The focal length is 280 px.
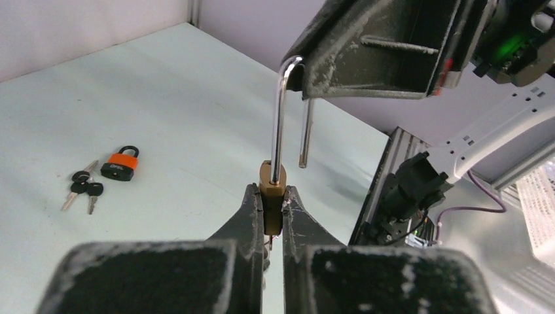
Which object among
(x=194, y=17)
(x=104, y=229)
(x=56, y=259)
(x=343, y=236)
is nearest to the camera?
(x=56, y=259)

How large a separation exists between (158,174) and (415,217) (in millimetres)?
522

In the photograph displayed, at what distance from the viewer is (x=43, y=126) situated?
0.487m

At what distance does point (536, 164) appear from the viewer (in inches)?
26.52

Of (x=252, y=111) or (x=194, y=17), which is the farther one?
(x=194, y=17)

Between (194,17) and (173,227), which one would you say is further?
(194,17)

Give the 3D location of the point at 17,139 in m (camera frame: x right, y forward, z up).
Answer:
(-0.430, 0.458, 0.029)

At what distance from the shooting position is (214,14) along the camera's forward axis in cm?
87.2

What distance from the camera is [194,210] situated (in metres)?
0.465

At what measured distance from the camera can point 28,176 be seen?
424 mm

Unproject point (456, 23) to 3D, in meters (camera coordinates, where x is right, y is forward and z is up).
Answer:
(0.086, 0.135, 0.065)

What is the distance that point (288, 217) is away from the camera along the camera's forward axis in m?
0.099

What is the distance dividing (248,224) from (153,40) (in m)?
0.815

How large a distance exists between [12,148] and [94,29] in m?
0.340

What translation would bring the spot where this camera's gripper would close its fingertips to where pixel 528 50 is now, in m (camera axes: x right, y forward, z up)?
(0.191, 0.063, 0.101)

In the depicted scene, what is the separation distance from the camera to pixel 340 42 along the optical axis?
0.111 metres

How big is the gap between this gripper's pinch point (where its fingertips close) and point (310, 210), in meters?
0.399

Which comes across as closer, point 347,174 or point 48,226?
point 48,226

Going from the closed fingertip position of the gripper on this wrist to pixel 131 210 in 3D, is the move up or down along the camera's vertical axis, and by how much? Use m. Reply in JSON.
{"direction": "down", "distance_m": 0.064}

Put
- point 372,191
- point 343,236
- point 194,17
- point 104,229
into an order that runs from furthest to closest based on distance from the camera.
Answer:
point 194,17
point 372,191
point 343,236
point 104,229

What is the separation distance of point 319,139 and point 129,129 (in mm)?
410

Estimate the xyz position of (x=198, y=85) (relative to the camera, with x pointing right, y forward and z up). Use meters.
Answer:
(-0.197, 0.684, 0.175)

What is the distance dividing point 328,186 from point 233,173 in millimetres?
198

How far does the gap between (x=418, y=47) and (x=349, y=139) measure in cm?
58.9

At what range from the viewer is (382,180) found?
0.639 m

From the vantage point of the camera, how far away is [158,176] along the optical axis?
1.604 feet

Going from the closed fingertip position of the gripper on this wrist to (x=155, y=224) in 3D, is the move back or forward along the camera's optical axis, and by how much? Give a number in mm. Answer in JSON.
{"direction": "forward", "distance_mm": 284}
